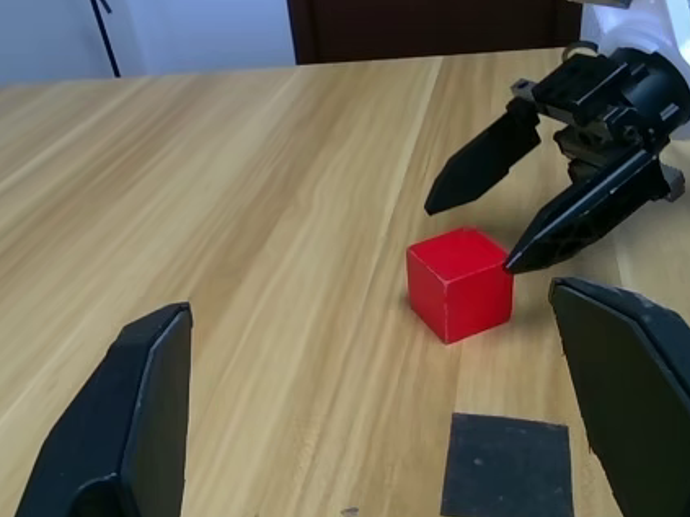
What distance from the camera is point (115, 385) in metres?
0.09

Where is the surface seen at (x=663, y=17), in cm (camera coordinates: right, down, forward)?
(13.7, -10.4, 29.3)

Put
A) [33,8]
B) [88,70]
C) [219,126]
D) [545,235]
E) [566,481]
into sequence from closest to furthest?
1. [566,481]
2. [545,235]
3. [219,126]
4. [33,8]
5. [88,70]

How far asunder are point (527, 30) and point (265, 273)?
1600 millimetres

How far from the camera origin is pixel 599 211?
291 millimetres

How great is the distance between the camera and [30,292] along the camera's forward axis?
406 mm

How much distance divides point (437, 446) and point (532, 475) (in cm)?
4.0

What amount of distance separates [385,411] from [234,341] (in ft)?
0.32

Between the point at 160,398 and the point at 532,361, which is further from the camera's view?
the point at 532,361

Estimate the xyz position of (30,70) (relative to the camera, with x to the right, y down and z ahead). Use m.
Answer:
(-0.774, -0.462, 1.541)

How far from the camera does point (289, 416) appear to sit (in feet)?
0.98

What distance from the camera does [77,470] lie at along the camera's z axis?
0.240 ft

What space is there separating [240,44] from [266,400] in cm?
185.2

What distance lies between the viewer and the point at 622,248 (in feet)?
1.27

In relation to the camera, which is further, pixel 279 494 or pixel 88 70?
pixel 88 70

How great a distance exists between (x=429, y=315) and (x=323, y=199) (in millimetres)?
166

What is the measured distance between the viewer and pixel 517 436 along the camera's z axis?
10.97 inches

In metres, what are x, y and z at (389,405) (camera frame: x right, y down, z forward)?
(0.020, 0.068, 0.300)

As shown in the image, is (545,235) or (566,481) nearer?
(566,481)

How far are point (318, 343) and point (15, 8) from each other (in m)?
1.52

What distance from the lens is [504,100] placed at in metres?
0.60

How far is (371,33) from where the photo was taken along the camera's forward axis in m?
1.88

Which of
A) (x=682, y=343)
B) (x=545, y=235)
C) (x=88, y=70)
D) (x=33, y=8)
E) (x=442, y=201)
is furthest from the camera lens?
(x=88, y=70)
